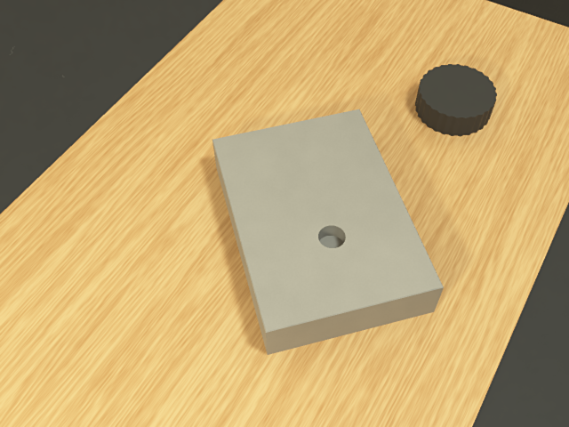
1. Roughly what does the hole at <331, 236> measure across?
About 1.5 cm.
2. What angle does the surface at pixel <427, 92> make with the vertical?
About 90 degrees.
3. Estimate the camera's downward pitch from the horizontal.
About 54 degrees.
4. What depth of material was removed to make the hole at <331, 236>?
About 1.0 cm.
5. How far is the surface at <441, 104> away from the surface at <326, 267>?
About 15.7 cm.
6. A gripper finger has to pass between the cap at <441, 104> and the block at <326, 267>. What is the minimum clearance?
About 4.9 cm.
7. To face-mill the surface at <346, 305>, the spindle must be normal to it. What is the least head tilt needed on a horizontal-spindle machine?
About 89 degrees.
